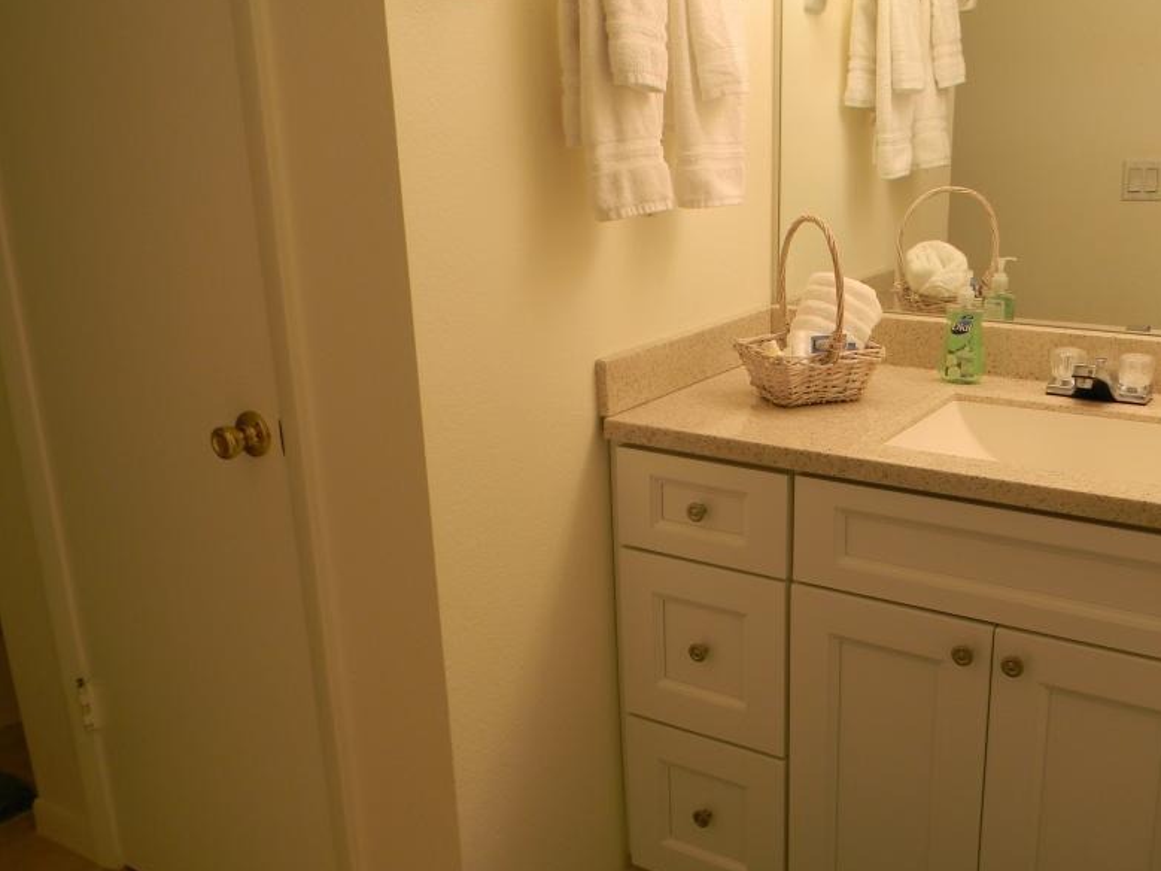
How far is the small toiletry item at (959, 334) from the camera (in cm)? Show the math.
Opposite edges: (962, 297), (962, 384)
True size ≈ 14.3 cm
Size in the image = 384 − 297 = 87 px
Focal length ≈ 1240 px
Distance from the camera = focal length × true size ÷ size in the image = 1240 × 14.3 ÷ 87 = 203.8 cm
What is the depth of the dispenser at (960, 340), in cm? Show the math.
Opposite edges: (967, 287), (967, 384)
True size ≈ 15.9 cm
Size in the image = 384 − 287 = 97 px
Distance from the camera = focal length × true size ÷ size in the image = 1240 × 15.9 ÷ 97 = 203.3 cm
